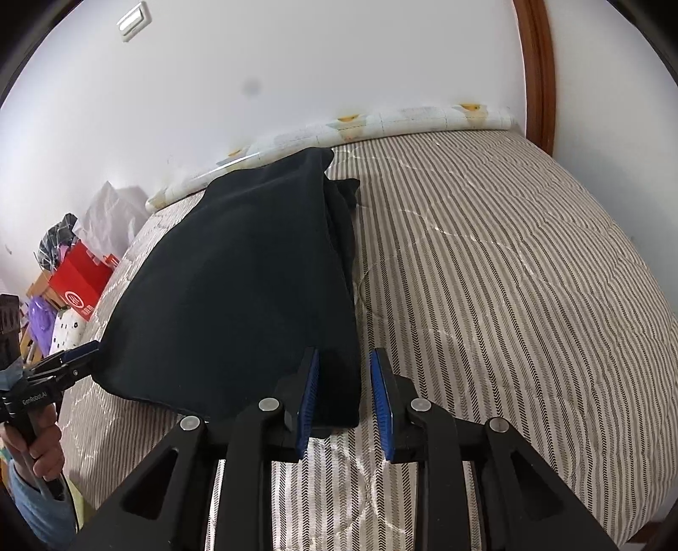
Which has the larger distance to the camera, the garment located at (237, 288) or pixel (491, 262)?

pixel (491, 262)

If you measured straight from pixel (400, 470) to the garment located at (237, 288) with a ruler, what would you get (cm)?

15.1

does pixel (400, 470) exceed 20 cm in distance from the camera
True or false?

False.

Could you check if pixel (262, 276) is closer to the camera than 9 cm? True or false?

False.

distance pixel (355, 113) and pixel (262, 276)
In cm, please.

42.2

Along the camera's depth axis, how much farther is pixel (129, 222) than pixel (545, 379) (cm)?

38.3

Can you tell how far pixel (355, 113) is from the camera (cm)?

41.7

